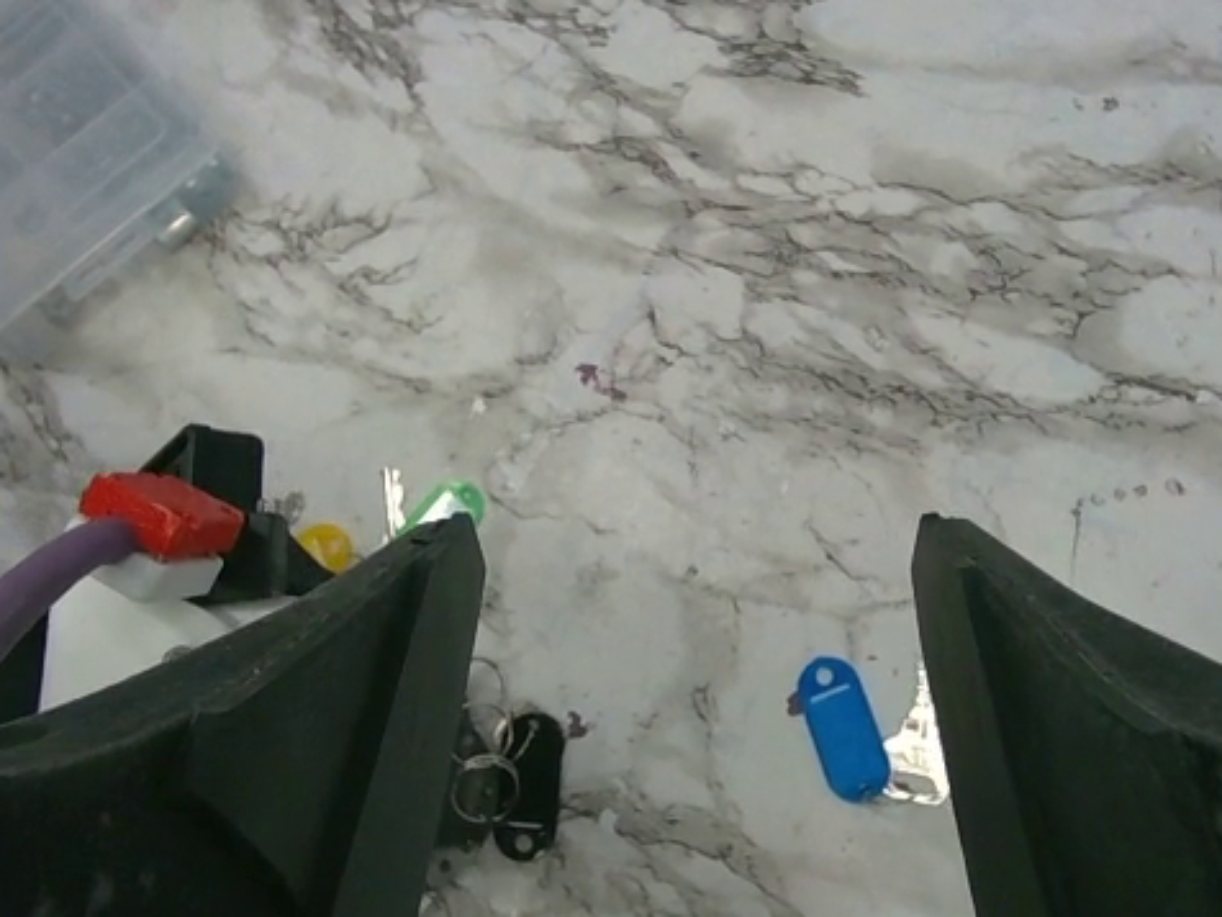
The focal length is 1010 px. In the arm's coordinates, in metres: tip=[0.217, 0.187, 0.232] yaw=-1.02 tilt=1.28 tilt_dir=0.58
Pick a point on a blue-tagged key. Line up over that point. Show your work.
Blue-tagged key: pixel (835, 702)
Spot straight below the gripper: (793, 717)
Gap right in the image ≈ 0.014 m
Gap up in the image ≈ 0.004 m
Image right, in the arm's axes = (cos(yaw), sin(yaw)) = (cos(-1.02), sin(-1.02)) = (0.523, -0.852)
Image up, in the arm's axes = (-sin(yaw), cos(yaw)) = (0.852, 0.523)
Move = gap right × image right + gap up × image up = 0.014 × (0.523, -0.852) + 0.004 × (0.852, 0.523) = (0.011, -0.010) m
New position = tip + move = (0.217, 0.187) + (0.011, -0.010) = (0.228, 0.177) m
Length of the move = √(0.011² + (-0.010)²) = 0.015 m
Lined up to begin with (within 0.02 m)? 0.015 < 0.02, so yes
